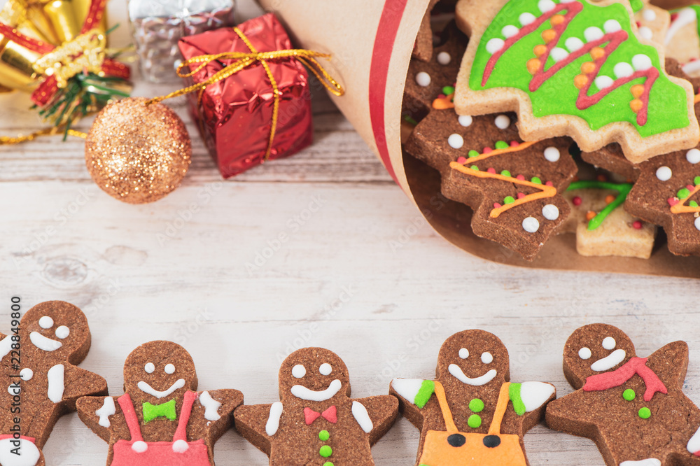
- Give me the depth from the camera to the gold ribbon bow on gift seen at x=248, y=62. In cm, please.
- About 41.0 centimetres.
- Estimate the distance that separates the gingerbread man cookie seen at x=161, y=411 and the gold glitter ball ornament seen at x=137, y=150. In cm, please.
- About 9.8 centimetres.
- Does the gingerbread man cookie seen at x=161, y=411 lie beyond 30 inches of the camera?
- No.
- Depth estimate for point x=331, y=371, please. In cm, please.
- About 37.9 centimetres.
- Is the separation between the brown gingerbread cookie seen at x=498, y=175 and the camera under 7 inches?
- No.
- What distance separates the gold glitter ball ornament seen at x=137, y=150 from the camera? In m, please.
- About 0.401 metres.
